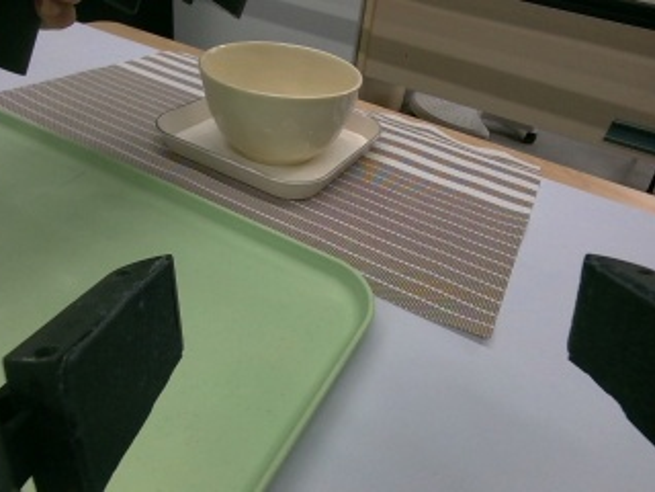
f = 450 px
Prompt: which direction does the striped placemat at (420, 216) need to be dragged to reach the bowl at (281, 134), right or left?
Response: left

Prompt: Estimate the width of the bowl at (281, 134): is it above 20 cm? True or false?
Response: False.

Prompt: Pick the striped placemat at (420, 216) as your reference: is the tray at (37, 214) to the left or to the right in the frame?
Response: left

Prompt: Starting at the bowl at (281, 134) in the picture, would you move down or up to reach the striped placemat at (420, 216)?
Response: down

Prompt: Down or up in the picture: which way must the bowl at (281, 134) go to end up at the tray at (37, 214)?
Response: down

